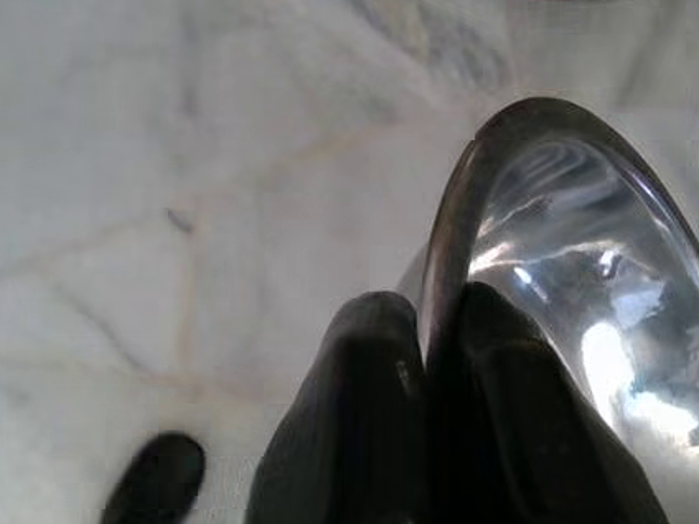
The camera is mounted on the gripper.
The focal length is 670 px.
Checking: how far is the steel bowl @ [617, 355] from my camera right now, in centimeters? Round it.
~19 centimeters
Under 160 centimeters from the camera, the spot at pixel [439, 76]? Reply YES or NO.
YES
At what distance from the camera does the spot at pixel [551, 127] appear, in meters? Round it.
~0.13 meters
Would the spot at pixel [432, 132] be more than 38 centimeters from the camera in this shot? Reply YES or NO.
YES
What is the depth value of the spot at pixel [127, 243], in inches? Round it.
~26 inches
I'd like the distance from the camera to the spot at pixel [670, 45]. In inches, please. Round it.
~35 inches
